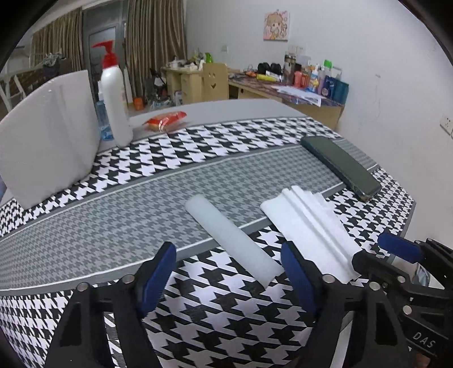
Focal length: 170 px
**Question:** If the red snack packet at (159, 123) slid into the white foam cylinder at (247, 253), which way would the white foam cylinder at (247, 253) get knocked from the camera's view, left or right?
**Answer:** Right.

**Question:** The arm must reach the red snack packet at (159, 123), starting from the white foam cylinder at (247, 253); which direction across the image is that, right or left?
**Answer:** Left.

